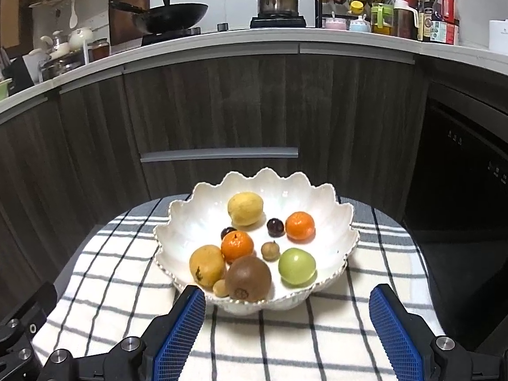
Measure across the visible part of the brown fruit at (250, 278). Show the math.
True span: about 5.5 cm
Endpoints: (225, 278), (271, 278)
Apparent span = 271 - 225 = 46 px
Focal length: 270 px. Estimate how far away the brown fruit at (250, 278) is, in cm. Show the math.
Depth = focal length * true span / apparent span = 270 * 5.5 / 46 = 32.3 cm
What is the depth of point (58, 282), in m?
0.82
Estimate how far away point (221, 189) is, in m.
0.47
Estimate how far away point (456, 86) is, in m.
0.53
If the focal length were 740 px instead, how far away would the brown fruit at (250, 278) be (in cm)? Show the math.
Depth = focal length * true span / apparent span = 740 * 5.5 / 46 = 88.5 cm
